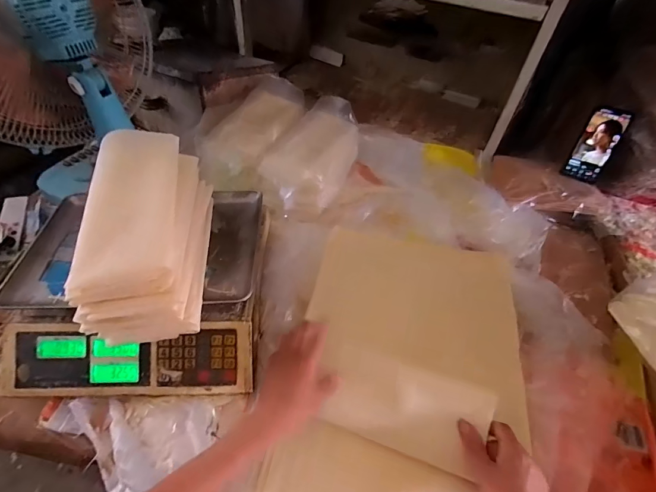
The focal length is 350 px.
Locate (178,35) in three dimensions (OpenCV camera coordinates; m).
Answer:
(-0.531, -0.748, 1.239)

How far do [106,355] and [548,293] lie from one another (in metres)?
0.703

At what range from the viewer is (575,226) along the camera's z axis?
761 mm

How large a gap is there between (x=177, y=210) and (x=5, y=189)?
1.410 metres

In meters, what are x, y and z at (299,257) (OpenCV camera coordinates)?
(-0.053, 0.021, 0.647)

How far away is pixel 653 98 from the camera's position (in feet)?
2.382

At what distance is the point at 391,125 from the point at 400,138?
0.396ft

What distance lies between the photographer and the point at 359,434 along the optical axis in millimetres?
441

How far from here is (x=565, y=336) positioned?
0.535 m

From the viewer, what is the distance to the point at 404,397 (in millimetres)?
449

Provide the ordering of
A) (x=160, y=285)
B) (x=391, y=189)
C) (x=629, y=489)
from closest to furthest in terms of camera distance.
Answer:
(x=160, y=285), (x=629, y=489), (x=391, y=189)

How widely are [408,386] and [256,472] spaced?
0.705 ft

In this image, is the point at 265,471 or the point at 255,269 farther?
the point at 255,269

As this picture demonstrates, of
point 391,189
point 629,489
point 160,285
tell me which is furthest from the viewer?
point 391,189

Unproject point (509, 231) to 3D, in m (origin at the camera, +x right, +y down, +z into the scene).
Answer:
(0.354, -0.028, 0.680)

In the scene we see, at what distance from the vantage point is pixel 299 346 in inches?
17.14

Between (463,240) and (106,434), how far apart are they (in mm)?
646

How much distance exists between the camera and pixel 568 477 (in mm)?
444

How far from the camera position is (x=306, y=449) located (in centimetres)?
43.5

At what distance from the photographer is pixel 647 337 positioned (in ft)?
1.520

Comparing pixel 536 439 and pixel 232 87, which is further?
pixel 232 87

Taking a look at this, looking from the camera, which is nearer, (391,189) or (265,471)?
(265,471)

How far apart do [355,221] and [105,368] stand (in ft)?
1.558
